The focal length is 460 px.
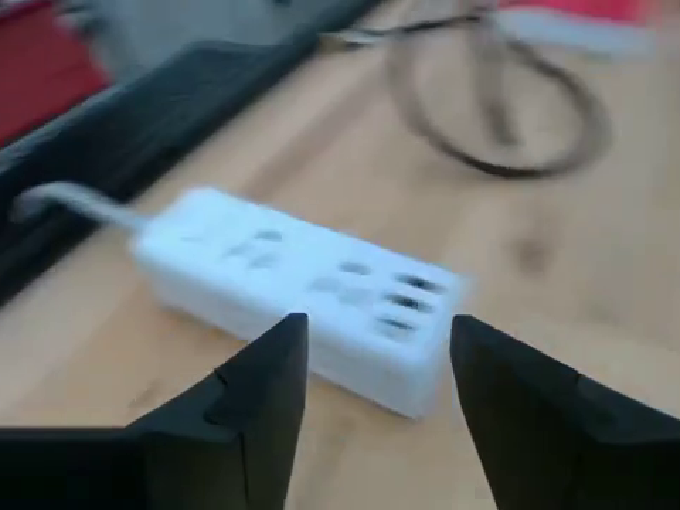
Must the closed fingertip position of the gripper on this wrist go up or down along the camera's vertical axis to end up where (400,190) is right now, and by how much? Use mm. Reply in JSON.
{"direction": "up", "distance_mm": 58}

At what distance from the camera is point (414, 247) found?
23.7 centimetres

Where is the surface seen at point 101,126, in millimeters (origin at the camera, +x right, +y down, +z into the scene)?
(-169, -91, 325)

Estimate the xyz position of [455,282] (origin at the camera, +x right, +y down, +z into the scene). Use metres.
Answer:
(0.043, 0.010, 0.169)

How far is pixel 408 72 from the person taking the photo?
36.7cm

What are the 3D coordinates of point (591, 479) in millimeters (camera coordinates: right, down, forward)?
(32, 29, 57)

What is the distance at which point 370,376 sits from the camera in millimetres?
163

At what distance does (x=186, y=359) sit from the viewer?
0.659 feet

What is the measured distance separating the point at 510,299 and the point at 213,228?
0.137 meters

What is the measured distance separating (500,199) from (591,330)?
91 mm

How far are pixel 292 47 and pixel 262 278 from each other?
0.880 feet

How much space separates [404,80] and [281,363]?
1.078 ft

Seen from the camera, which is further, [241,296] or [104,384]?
[104,384]

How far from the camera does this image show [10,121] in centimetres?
97.4

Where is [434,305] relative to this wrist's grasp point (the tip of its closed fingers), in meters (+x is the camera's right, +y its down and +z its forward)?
(0.023, -0.002, 0.053)

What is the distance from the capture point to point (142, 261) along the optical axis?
19.5cm

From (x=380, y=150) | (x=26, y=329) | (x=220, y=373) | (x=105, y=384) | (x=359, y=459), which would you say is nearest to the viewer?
(x=220, y=373)

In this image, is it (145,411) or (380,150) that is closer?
(145,411)

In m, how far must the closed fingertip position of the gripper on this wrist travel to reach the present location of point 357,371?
0.061

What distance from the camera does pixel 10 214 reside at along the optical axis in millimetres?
260

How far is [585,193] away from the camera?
0.256m

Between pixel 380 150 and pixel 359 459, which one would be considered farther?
pixel 380 150

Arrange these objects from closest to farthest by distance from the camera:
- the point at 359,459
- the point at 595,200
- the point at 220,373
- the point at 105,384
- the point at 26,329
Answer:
the point at 220,373 < the point at 359,459 < the point at 105,384 < the point at 26,329 < the point at 595,200

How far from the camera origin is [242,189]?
0.280 meters

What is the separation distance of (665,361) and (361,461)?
12.9cm

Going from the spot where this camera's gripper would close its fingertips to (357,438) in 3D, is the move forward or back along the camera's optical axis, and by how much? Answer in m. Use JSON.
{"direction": "forward", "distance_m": 0.062}

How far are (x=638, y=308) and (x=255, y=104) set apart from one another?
0.928 ft
